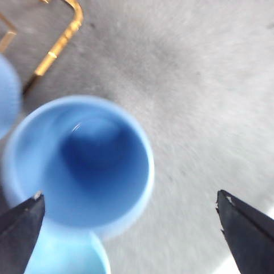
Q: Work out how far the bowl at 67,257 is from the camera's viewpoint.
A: Somewhere near 25.9 cm.
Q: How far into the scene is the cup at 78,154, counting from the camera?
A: Estimated at 25.0 cm.
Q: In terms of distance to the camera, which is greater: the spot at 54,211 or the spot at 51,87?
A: Farther: the spot at 51,87
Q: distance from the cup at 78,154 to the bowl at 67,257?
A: Just about 10.4 cm.
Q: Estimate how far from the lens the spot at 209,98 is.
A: About 25.3 cm from the camera.
